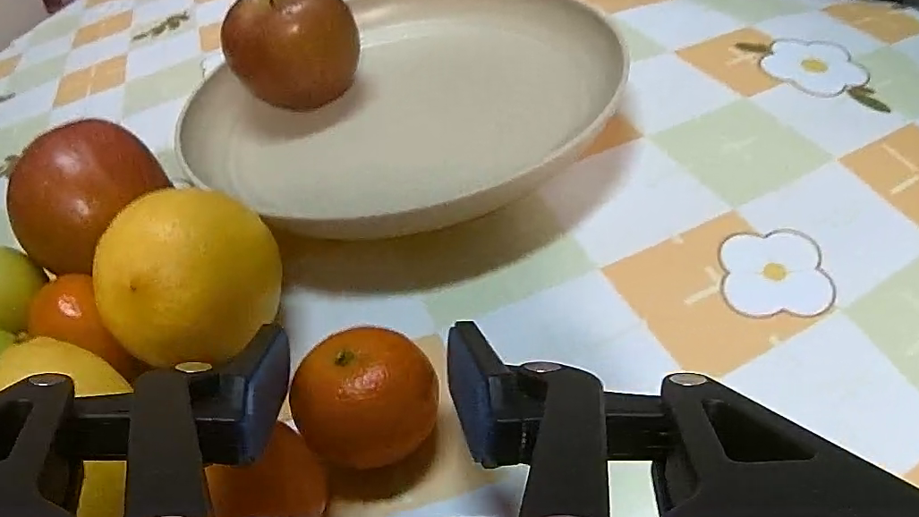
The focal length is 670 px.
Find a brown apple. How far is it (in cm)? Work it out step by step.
Location: (287, 38)
Opposite edges: (235, 72), (352, 14)
Span in pixels = √((352 − 235)² + (72 − 14)²) = 131 px
Actual span ≈ 5.9 cm
Depth = focal length × actual span / span in pixels = 670 × 5.9 / 131 = 30.2 cm
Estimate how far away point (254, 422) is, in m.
0.10
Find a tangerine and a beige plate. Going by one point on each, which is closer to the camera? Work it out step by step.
Tangerine: pixel (366, 389), depth ≈ 15.1 cm
Beige plate: pixel (480, 86), depth ≈ 30.0 cm
Depths: 15.1 < 30.0
Closer to the camera: tangerine
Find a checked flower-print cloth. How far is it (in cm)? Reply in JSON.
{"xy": [854, 216], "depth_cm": 18.7}
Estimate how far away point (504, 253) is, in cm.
21.9
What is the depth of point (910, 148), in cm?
20.2
